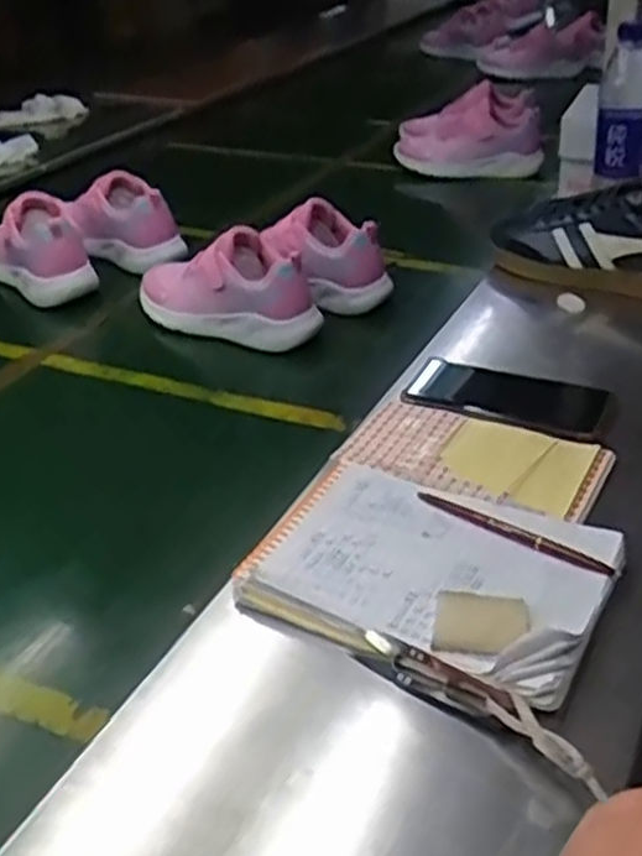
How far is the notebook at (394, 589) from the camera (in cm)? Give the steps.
Edges: (278, 535), (592, 634)
Real span across the line of sight ≈ 21.2 cm
Apparent span = √((592 − 278)² + (634 − 535)²) = 329 px
Focal length ≈ 900 px
Depth = focal length × real span ÷ apparent span = 900 × 21.2 ÷ 329 = 58.0 cm
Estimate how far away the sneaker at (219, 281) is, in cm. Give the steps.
Edges: (138, 292), (310, 291)
Real span across the line of sight ≈ 17.8 cm
Apparent span = √((310 − 138)² + (292 − 291)²) = 172 px
Depth = focal length × real span ÷ apparent span = 900 × 17.8 ÷ 172 = 93.1 cm
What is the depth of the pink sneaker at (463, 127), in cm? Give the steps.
Edges: (393, 147), (542, 146)
Real span across the line of sight ≈ 22.3 cm
Apparent span = √((542 − 393)² + (147 − 146)²) = 149 px
Depth = focal length × real span ÷ apparent span = 900 × 22.3 ÷ 149 = 134.7 cm
